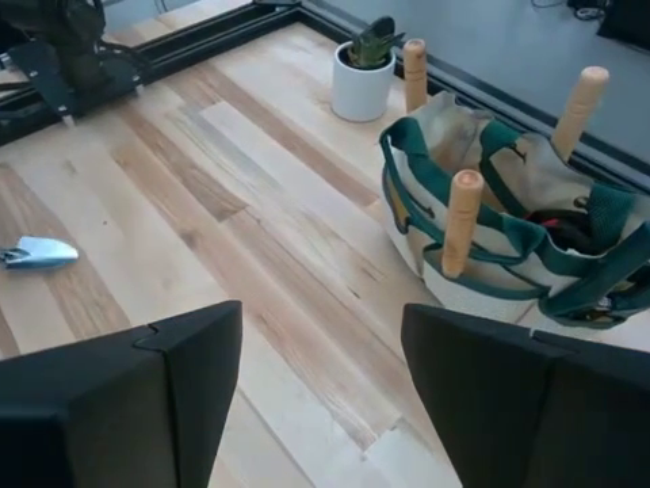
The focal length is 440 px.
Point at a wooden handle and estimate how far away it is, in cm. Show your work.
Position in the image: (587, 92)
Edge pixels: (558, 153), (599, 66)
Span in the image = sqrt((599 - 558)**2 + (153 - 66)**2) = 96 px
Actual span ~ 6.3 cm
Distance from the camera = focal length * actual span / span in the image = 440 * 6.3 / 96 = 28.9 cm
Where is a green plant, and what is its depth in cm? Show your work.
Position in the image: (373, 42)
Edge pixels: (350, 64), (394, 32)
Span in the image = sqrt((394 - 350)**2 + (64 - 32)**2) = 54 px
Actual span ~ 6.9 cm
Distance from the camera = focal length * actual span / span in the image = 440 * 6.9 / 54 = 56.2 cm
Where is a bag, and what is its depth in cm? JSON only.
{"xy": [584, 290], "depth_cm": 27.0}
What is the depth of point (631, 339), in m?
0.388
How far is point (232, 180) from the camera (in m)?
0.523
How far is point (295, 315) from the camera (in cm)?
41.1
